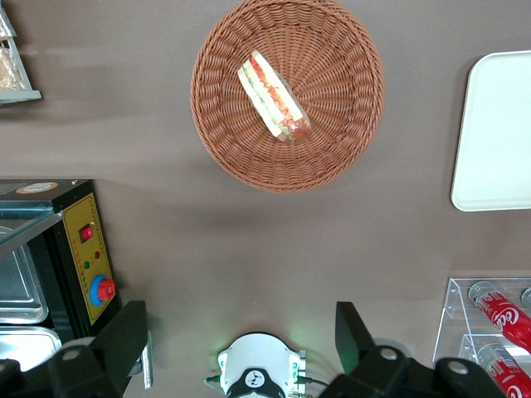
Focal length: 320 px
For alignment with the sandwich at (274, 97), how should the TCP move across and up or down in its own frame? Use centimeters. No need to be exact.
The gripper should go 2 cm to the right and 15 cm up.
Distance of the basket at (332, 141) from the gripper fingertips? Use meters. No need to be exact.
The gap is 0.43 m.
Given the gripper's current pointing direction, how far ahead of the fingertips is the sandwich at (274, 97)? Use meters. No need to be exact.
0.31 m.
